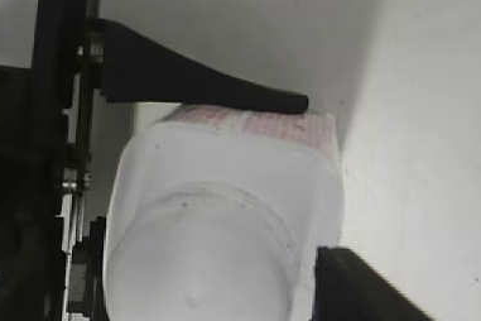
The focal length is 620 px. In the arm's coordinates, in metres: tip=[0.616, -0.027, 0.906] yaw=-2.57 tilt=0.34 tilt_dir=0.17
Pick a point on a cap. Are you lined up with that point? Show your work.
Cap: pixel (205, 279)
Spot straight below the gripper: (182, 296)
Error right in the image ≈ 0.005 m
Error up in the image ≈ 0.004 m
Image right, in the arm's axes = (cos(yaw), sin(yaw)) = (cos(-2.57), sin(-2.57)) = (-0.841, -0.541)
Image up, in the arm's axes = (-sin(yaw), cos(yaw)) = (0.541, -0.841)
Move = error right × image right + error up × image up = 0.005 × (-0.841, -0.541) + 0.004 × (0.541, -0.841) = (-0.002, -0.006) m
Target = tip + move = (0.616, -0.027) + (-0.002, -0.006) = (0.614, -0.033) m
Distance to move = √((-0.002)² + (-0.006)²) = 0.006 m
Lined up (within 0.02 m)? 0.006 < 0.02, so yes
